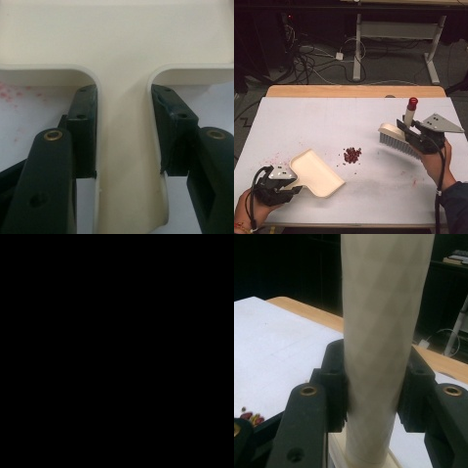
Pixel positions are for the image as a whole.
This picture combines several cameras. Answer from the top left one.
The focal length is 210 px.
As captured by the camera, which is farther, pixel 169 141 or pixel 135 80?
pixel 135 80

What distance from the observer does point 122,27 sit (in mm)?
138

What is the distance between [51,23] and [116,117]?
7.9 centimetres

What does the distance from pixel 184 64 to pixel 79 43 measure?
2.61 inches

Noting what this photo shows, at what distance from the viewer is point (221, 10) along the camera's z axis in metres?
0.142

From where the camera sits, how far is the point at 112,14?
0.470 ft

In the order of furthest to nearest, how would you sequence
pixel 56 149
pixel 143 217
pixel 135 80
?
pixel 135 80 → pixel 143 217 → pixel 56 149

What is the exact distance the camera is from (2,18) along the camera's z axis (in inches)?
5.40

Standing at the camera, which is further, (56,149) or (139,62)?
(139,62)

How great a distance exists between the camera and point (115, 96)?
0.114m

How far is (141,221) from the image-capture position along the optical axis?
0.308 ft

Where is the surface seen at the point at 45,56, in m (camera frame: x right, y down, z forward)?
(-0.042, -0.035, 0.124)

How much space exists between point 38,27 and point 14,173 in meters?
0.104

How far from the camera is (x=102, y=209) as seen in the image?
93mm

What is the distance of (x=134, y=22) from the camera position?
14.1cm

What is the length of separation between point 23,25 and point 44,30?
0.048ft

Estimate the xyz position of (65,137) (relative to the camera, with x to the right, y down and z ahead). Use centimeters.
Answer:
(-1.7, 0.7, 7.0)
